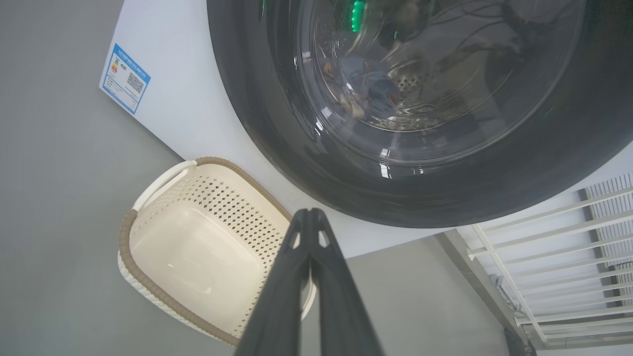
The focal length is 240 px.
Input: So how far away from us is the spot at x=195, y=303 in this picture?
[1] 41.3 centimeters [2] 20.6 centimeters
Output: 1
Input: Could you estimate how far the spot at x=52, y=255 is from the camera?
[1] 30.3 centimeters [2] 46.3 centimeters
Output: 1
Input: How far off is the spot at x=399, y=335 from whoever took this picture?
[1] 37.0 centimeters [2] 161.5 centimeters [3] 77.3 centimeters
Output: 3
